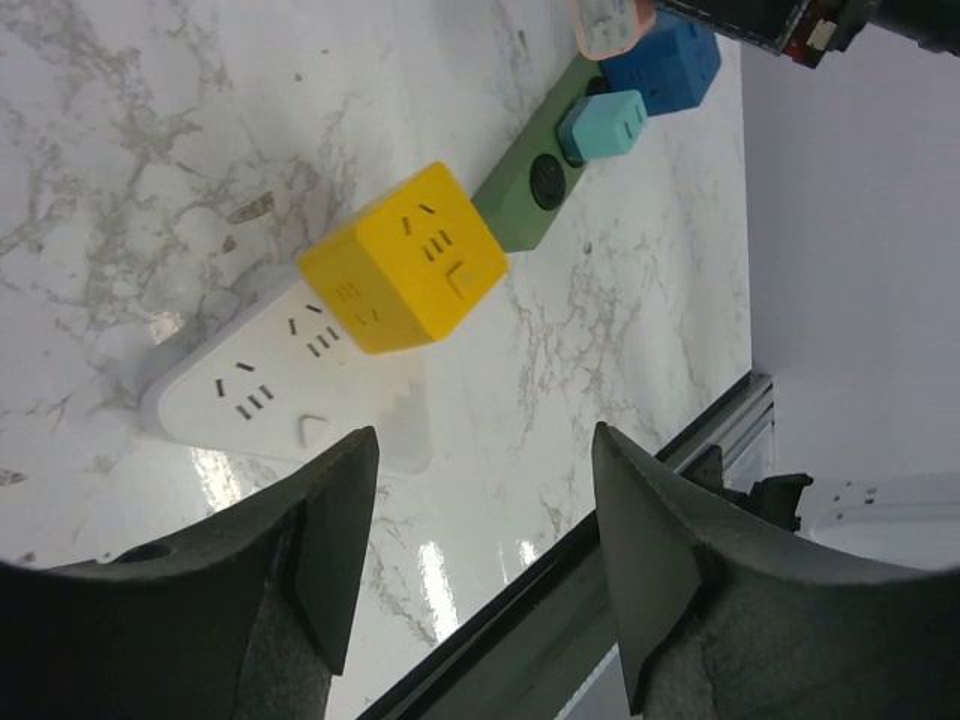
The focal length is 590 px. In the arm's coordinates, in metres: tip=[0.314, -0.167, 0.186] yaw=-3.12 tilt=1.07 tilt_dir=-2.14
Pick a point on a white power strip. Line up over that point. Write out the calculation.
White power strip: at (281, 383)
Where the gripper would land: (246, 392)
Offset right in the image ≈ 0.016 m
Offset up in the image ≈ 0.003 m
Image right, in the arm's axes = (cos(yaw), sin(yaw)) = (cos(-3.12), sin(-3.12)) = (-1.000, -0.022)
Image up, in the arm's axes = (-sin(yaw), cos(yaw)) = (0.022, -1.000)
Move = offset right · image right + offset up · image up = 0.016 · (-1.000, -0.022) + 0.003 · (0.022, -1.000) = (-0.016, -0.003) m
Target = tip + move = (0.314, -0.167) + (-0.016, -0.003) = (0.298, -0.170) m
Distance to move = √((-0.016)² + (-0.003)²) = 0.016 m
Already lined up (within 0.02 m)? 0.016 < 0.02, so yes
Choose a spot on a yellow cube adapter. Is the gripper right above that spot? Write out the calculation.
Yellow cube adapter: at (408, 266)
Where the gripper would land: (246, 392)
Offset right in the image ≈ 0.044 m
Offset up in the image ≈ 0.052 m
Image right, in the arm's axes = (cos(yaw), sin(yaw)) = (cos(-3.12), sin(-3.12)) = (-1.000, -0.022)
Image up, in the arm's axes = (-sin(yaw), cos(yaw)) = (0.022, -1.000)
Move = offset right · image right + offset up · image up = 0.044 · (-1.000, -0.022) + 0.052 · (0.022, -1.000) = (-0.043, -0.053) m
Target = tip + move = (0.314, -0.167) + (-0.043, -0.053) = (0.271, -0.220) m
Distance to move = √((-0.043)² + (-0.053)²) = 0.068 m
Lined up (within 0.02 m)? 0.068 ≥ 0.02, so no
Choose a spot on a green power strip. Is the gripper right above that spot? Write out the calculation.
Green power strip: at (521, 195)
Where the gripper would land: (246, 392)
Offset right in the image ≈ 0.181 m
Offset up in the image ≈ 0.110 m
Image right, in the arm's axes = (cos(yaw), sin(yaw)) = (cos(-3.12), sin(-3.12)) = (-1.000, -0.022)
Image up, in the arm's axes = (-sin(yaw), cos(yaw)) = (0.022, -1.000)
Move = offset right · image right + offset up · image up = 0.181 · (-1.000, -0.022) + 0.110 · (0.022, -1.000) = (-0.179, -0.114) m
Target = tip + move = (0.314, -0.167) + (-0.179, -0.114) = (0.135, -0.281) m
Distance to move = √((-0.179)² + (-0.114)²) = 0.212 m
Lined up (within 0.02 m)? 0.212 ≥ 0.02, so no
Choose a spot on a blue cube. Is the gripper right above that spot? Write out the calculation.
Blue cube: at (602, 128)
Where the gripper would land: (246, 392)
Offset right in the image ≈ 0.215 m
Offset up in the image ≈ 0.152 m
Image right, in the arm's axes = (cos(yaw), sin(yaw)) = (cos(-3.12), sin(-3.12)) = (-1.000, -0.022)
Image up, in the arm's axes = (-sin(yaw), cos(yaw)) = (0.022, -1.000)
Move = offset right · image right + offset up · image up = 0.215 · (-1.000, -0.022) + 0.152 · (0.022, -1.000) = (-0.212, -0.157) m
Target = tip + move = (0.314, -0.167) + (-0.212, -0.157) = (0.102, -0.324) m
Distance to move = √((-0.212)² + (-0.157)²) = 0.264 m
Lined up (within 0.02 m)? 0.264 ≥ 0.02, so no
